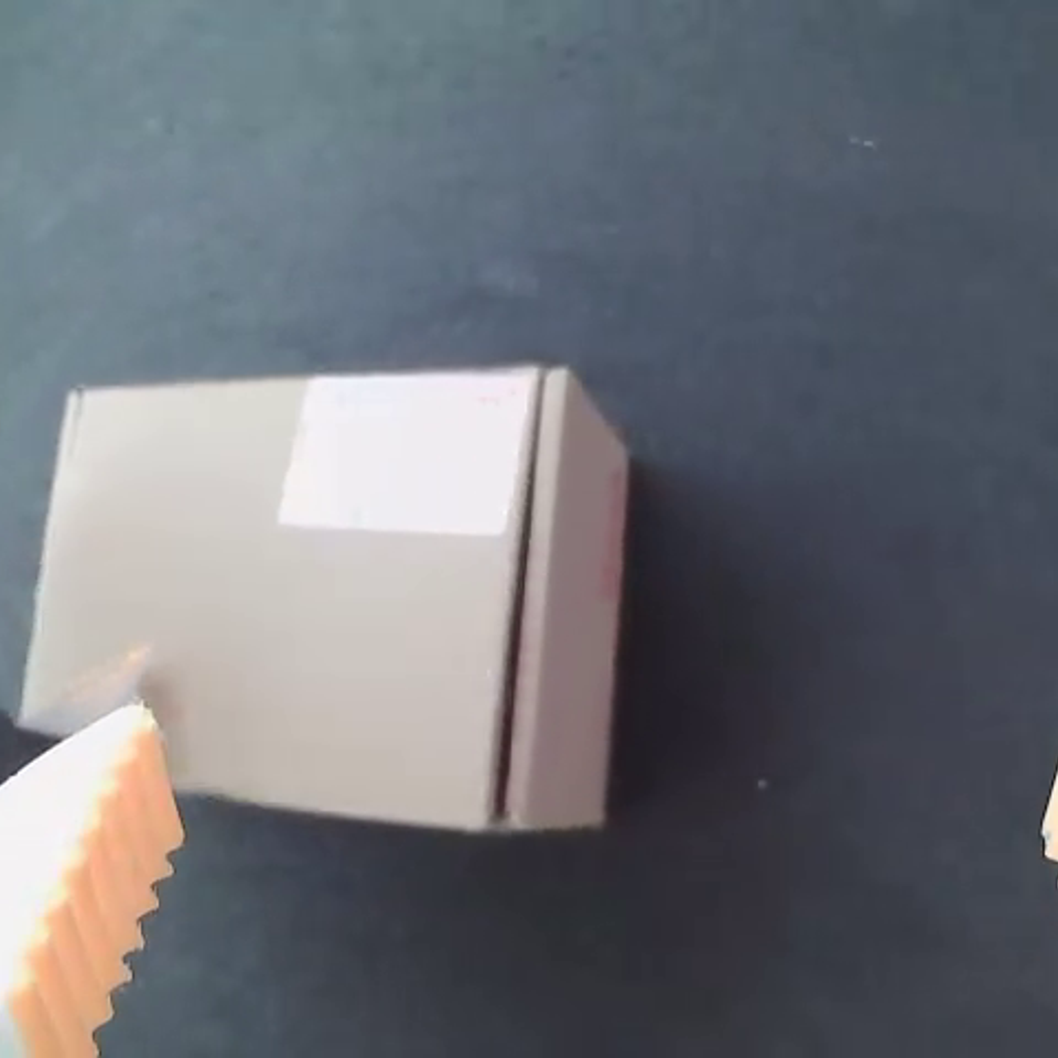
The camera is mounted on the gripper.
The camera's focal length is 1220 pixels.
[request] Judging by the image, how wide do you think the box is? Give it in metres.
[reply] 0.125 metres
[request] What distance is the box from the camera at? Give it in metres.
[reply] 0.329 metres
